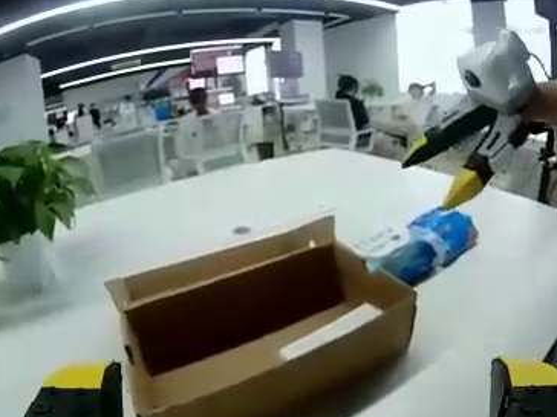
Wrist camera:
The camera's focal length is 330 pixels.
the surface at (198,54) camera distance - 332.6 centimeters
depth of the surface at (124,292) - 42.3 centimeters
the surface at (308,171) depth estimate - 111.2 centimeters
